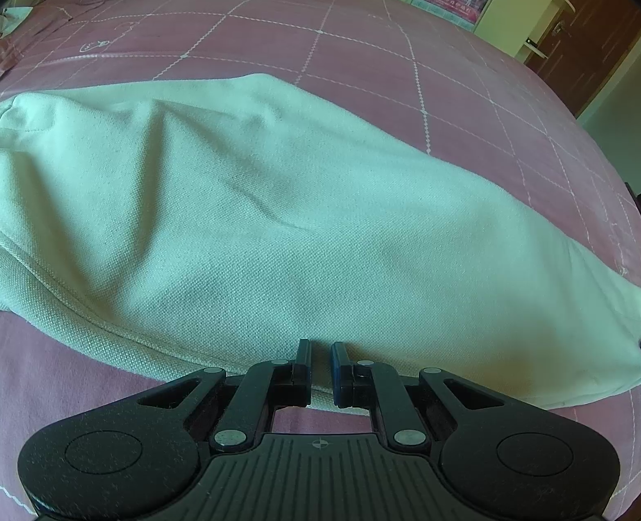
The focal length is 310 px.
<question>Given the surface at (176,225) and the surface at (270,195), return the one closer to the camera.</question>
<answer>the surface at (176,225)</answer>
<question>How much distance separates the camera from the surface at (369,34)? A rough figure will do.</question>
<answer>about 412 millimeters</answer>
<question>Which has the larger distance to the camera, the surface at (426,256) or the surface at (370,331)?</question>
<answer>the surface at (426,256)</answer>
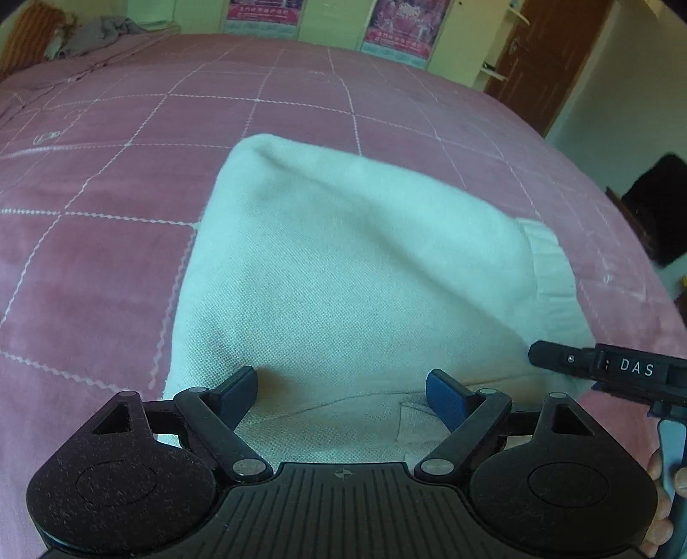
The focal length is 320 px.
<question>Given the surface at (454,179) and the surface at (271,190), return the one closer to the camera.</question>
<answer>the surface at (271,190)</answer>
<question>How much distance separates the camera from the surface at (301,244)? A rough figure will do.</question>
<answer>about 178 millimeters</answer>
<question>Which has the larger distance to the camera, the surface at (209,307) or the surface at (107,149)?</question>
<answer>the surface at (107,149)</answer>
